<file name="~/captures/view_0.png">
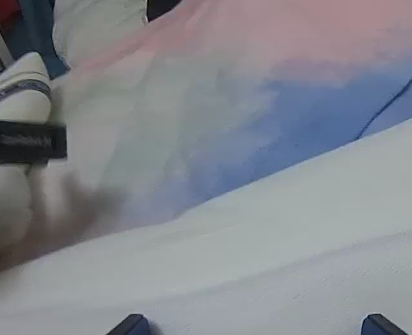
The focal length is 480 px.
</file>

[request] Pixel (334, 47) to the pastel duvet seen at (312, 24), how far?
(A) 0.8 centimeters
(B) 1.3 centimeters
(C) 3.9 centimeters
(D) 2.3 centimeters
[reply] C
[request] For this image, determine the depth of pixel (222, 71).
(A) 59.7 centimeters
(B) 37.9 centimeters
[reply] B
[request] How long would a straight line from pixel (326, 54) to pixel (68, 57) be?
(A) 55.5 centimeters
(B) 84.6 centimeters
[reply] B
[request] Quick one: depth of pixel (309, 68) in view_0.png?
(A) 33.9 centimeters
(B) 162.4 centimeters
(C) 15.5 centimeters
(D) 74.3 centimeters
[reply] A
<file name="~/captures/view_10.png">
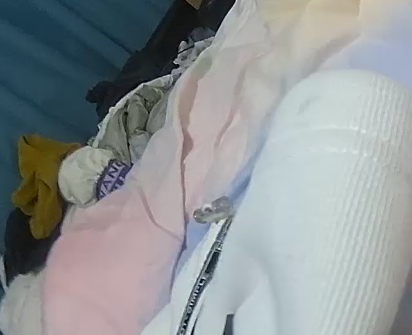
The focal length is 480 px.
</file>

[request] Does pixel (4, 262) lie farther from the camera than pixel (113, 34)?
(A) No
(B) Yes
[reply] A
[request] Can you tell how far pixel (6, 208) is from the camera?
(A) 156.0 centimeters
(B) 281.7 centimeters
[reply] A
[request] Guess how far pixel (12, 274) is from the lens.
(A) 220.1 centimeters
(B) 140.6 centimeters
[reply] B
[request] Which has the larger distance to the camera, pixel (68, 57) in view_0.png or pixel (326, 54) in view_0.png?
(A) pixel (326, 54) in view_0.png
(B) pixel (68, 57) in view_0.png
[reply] B
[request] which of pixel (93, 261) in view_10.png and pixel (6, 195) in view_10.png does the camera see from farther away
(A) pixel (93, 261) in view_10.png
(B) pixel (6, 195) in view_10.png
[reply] B
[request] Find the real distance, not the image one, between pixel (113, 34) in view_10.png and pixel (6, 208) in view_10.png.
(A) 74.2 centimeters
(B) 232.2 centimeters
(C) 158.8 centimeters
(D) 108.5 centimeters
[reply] A
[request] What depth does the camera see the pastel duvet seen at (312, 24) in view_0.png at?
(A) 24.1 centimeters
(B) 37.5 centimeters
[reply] B
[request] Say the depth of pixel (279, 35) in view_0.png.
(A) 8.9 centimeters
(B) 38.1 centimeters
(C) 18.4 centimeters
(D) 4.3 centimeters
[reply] B
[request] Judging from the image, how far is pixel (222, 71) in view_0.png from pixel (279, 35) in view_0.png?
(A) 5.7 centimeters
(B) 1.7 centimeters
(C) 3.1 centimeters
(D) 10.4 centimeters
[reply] A
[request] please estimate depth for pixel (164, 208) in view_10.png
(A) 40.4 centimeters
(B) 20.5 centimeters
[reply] A
